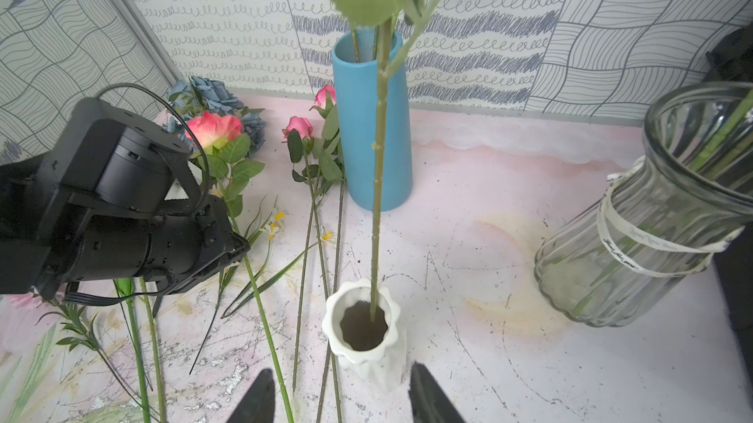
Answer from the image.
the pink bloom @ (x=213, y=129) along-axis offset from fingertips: 294 mm
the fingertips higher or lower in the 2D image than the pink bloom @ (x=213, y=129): lower
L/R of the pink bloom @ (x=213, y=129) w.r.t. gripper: left
